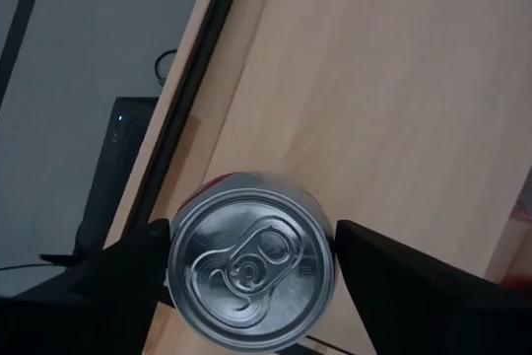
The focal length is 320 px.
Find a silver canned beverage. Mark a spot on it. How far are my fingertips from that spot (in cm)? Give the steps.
Where the fingertips would meet: pixel (256, 236), depth ≈ 11.0 cm
Silver canned beverage: pixel (248, 261), depth ≈ 10.1 cm
Forward = object depth − fingertip depth = 10.1 − 11.0 = -0.9 cm
Right of the fingertips ≈ -0.3 cm
Down from the fingertips ≈ 0.7 cm
Distance = √(forward² + right² + down²) = √((-0.9)² + (-0.3)² + 0.7²) = 1.2 cm
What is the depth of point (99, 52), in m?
1.25
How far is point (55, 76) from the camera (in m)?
1.28
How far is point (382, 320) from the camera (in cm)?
8.1
